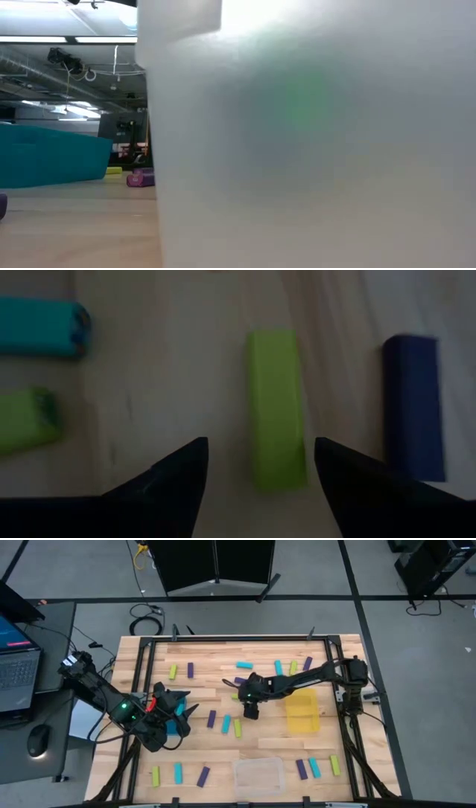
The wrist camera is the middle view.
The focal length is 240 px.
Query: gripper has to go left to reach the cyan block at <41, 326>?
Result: yes
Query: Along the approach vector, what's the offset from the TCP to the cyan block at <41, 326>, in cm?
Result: 2.0
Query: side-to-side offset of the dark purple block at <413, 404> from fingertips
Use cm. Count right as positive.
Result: 7.7
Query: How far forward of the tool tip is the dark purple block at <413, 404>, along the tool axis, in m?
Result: 0.018
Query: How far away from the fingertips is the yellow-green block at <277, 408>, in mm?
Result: 18
